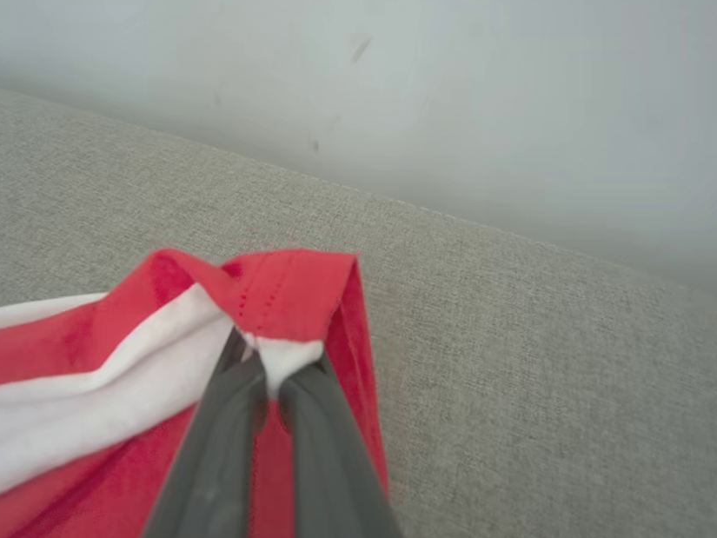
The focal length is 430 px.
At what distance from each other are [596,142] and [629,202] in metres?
0.054

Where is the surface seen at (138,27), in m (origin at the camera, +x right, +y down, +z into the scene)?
(-0.177, -0.197, 0.330)

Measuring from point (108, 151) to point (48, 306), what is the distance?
0.297 ft

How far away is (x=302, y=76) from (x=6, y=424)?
295 millimetres

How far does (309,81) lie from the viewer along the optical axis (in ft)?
1.074

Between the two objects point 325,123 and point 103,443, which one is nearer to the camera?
point 103,443

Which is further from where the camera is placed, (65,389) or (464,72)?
(464,72)

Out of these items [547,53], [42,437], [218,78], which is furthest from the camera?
[218,78]

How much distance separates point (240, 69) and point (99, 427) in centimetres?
30.2

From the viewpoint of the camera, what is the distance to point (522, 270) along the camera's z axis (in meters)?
0.168

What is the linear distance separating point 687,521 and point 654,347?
2.10 inches

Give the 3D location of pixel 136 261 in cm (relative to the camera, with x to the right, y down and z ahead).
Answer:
(-8.4, -0.3, 15.2)

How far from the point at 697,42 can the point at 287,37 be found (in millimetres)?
237

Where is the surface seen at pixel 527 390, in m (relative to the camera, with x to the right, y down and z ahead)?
(0.051, 0.037, 0.137)

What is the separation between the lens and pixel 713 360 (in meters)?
0.151

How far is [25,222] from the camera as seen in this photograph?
15.9 cm

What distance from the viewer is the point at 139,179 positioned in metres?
0.181

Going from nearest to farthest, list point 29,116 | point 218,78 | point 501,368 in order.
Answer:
point 501,368 → point 29,116 → point 218,78

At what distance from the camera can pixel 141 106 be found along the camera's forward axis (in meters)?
0.388

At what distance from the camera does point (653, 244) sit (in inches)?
13.57

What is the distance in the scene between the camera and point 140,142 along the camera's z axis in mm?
197

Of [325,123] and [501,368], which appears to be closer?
[501,368]

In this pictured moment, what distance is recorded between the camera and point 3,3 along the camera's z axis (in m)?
0.345
